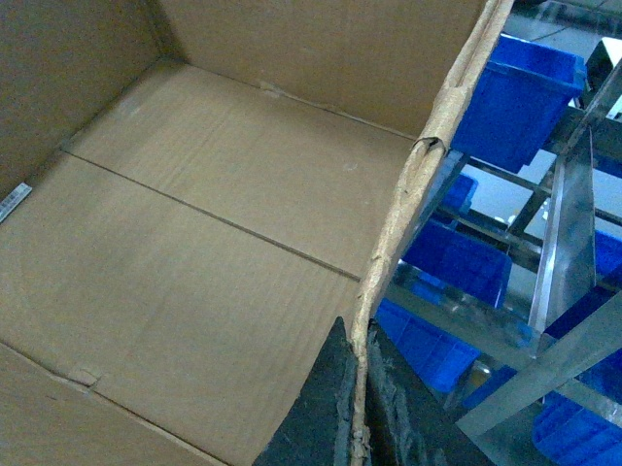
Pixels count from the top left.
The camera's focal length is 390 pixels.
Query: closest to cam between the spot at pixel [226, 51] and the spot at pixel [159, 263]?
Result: The spot at pixel [159, 263]
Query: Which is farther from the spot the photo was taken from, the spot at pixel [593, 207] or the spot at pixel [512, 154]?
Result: The spot at pixel [512, 154]
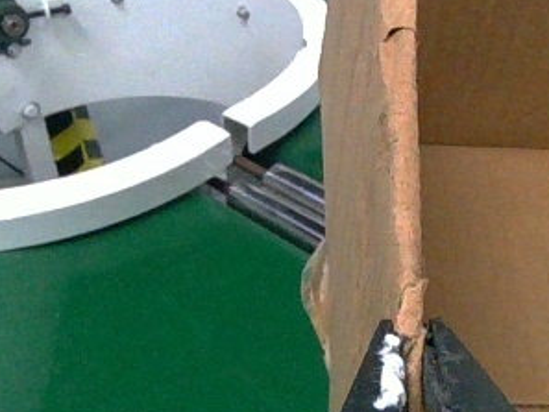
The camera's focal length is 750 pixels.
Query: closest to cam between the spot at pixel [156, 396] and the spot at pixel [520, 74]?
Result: The spot at pixel [520, 74]
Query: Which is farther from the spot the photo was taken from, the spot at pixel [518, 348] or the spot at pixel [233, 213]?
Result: The spot at pixel [233, 213]
